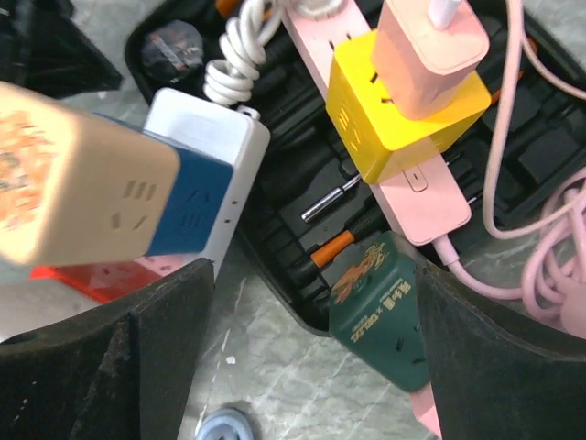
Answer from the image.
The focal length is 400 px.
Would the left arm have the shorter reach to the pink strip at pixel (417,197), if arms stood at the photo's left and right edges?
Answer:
no
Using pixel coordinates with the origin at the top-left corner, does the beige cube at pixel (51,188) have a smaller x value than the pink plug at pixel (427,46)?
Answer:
yes
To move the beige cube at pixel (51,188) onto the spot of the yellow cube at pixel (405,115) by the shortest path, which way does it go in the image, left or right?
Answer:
right
